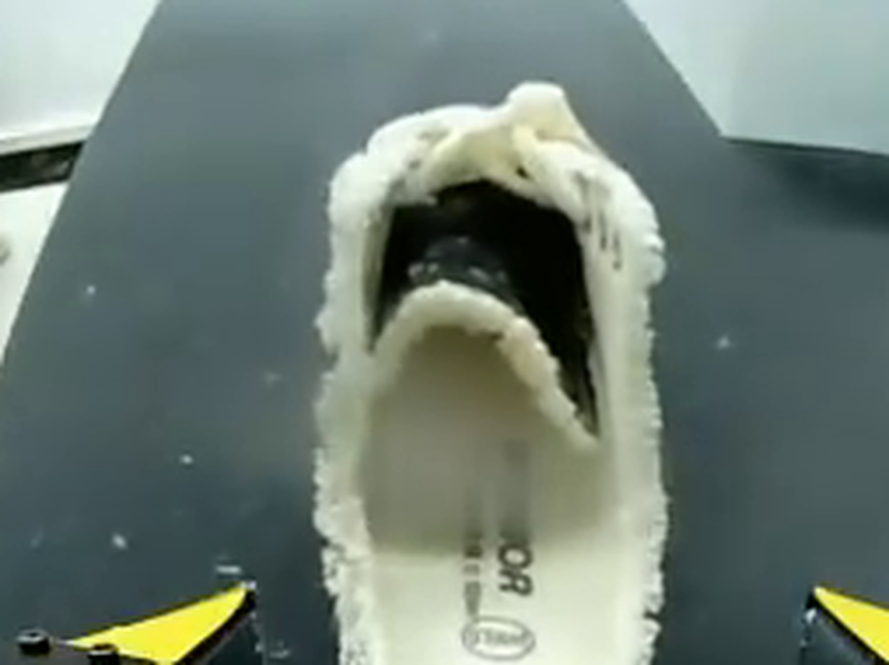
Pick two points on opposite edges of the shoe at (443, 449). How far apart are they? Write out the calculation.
Physical size: about 7.7 cm
Endpoints: (316, 449), (659, 449)
Size in pixels = 659 - 316 = 343 px
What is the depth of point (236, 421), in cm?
23.4
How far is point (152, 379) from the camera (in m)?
0.241
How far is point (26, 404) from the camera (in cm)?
22.5
